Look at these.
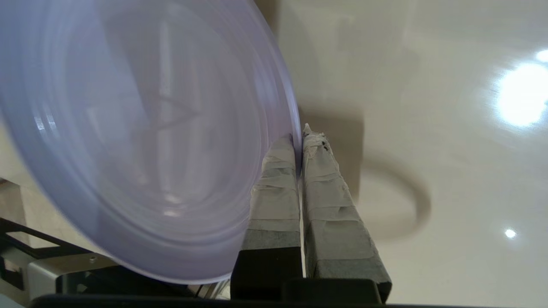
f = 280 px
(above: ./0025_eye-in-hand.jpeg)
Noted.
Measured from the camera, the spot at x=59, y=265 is 41.2 cm away.
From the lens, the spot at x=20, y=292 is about 44.9 cm away.
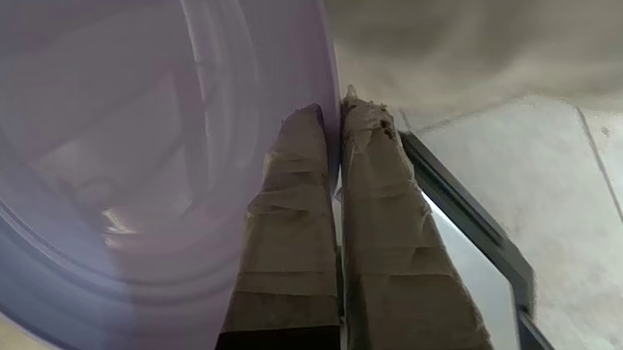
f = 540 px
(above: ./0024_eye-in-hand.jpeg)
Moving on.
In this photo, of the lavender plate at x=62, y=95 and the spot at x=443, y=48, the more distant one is the lavender plate at x=62, y=95.
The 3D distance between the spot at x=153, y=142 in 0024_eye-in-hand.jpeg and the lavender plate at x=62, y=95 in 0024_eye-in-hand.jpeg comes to 4.1 cm.
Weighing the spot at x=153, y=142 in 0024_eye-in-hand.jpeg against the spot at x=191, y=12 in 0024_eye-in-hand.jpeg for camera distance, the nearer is the spot at x=191, y=12 in 0024_eye-in-hand.jpeg.
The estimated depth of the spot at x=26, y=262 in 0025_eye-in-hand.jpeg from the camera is 41.7 cm.
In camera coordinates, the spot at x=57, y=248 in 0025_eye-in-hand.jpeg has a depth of 43.6 cm.
